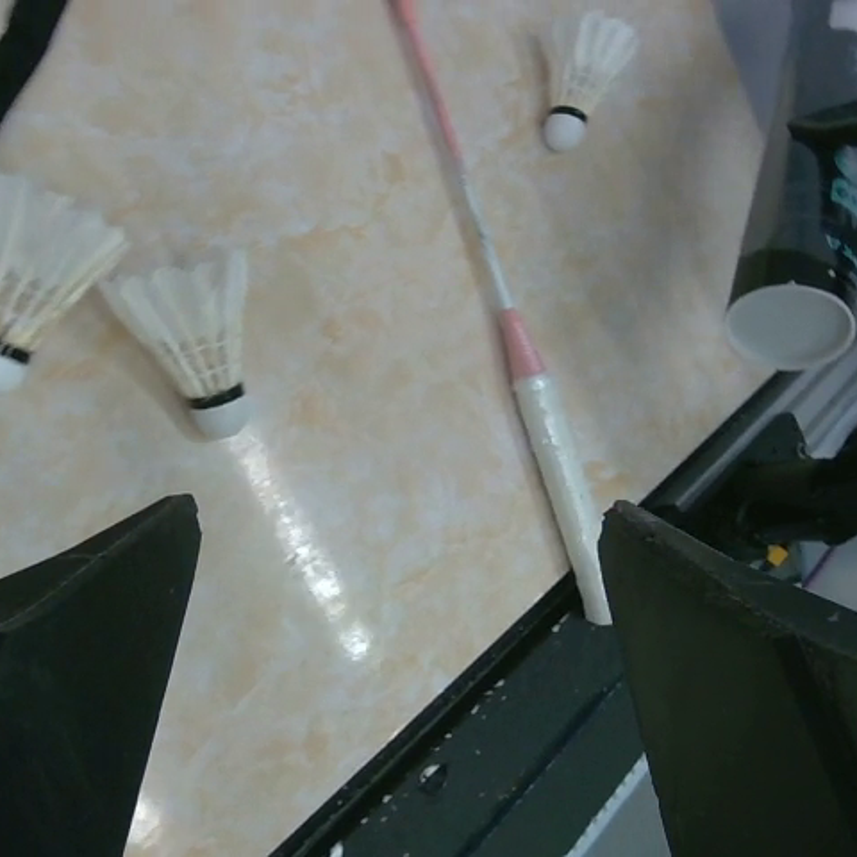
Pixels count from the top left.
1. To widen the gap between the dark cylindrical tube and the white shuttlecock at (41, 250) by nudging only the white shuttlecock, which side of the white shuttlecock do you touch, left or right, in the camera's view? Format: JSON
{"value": "right"}
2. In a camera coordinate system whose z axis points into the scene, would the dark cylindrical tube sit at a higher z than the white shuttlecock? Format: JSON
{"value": "yes"}
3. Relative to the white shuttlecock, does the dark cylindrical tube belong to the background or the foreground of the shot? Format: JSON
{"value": "the background"}
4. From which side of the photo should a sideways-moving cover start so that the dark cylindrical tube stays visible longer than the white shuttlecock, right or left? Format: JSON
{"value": "left"}
